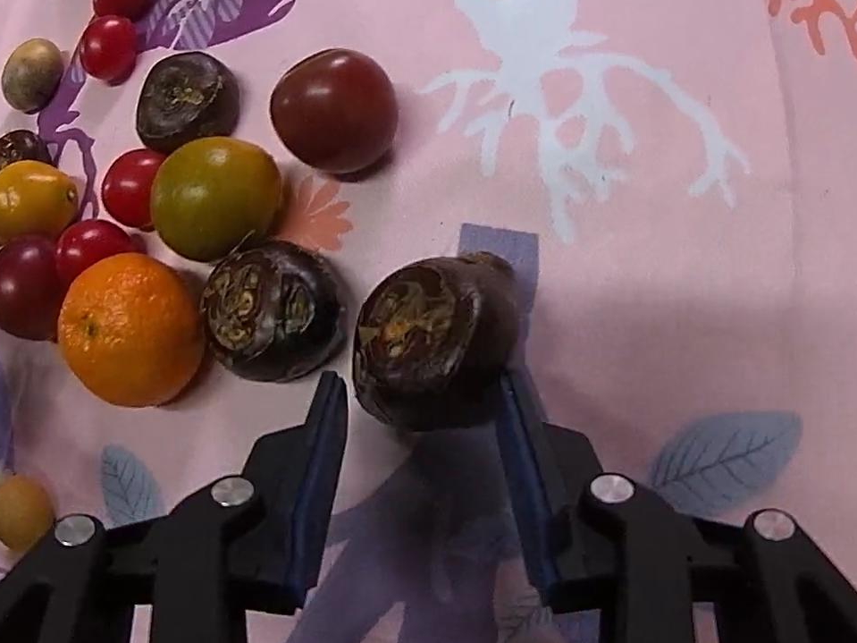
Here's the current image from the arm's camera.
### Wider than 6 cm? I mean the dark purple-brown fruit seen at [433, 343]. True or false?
false

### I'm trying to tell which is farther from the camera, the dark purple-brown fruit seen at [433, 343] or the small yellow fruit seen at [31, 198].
the small yellow fruit

